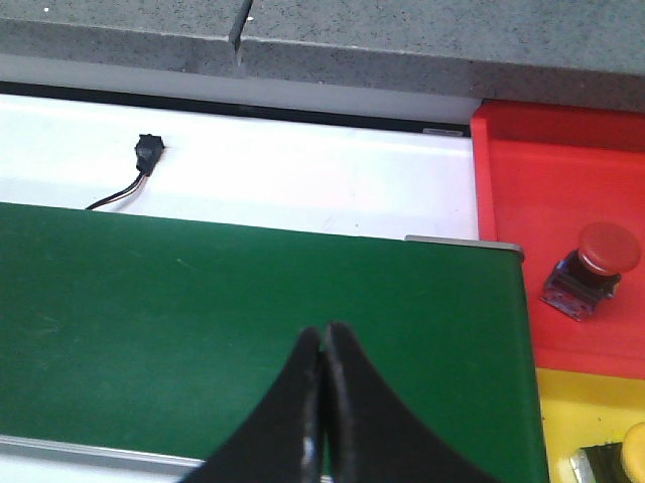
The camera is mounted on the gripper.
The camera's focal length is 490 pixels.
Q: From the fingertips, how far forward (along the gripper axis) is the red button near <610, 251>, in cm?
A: ~20.2 centimetres.
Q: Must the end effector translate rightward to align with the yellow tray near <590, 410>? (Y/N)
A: Y.
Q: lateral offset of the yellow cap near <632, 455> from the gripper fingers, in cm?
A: 15.7 centimetres right.
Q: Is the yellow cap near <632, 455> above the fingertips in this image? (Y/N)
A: N.
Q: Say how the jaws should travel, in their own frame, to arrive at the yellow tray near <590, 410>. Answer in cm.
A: 18.0 centimetres right, 16.3 centimetres down, 17.9 centimetres forward.
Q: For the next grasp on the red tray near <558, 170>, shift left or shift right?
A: Right.
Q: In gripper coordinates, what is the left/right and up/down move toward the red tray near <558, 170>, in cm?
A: 21.6 centimetres right, 4.0 centimetres down.
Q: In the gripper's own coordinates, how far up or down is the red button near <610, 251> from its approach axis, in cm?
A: 5.6 centimetres down.
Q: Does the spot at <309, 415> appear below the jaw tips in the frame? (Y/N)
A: Y.
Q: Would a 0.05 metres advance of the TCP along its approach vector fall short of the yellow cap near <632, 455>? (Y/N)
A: Y.
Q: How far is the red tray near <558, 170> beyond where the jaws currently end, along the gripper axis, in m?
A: ~0.356 metres.
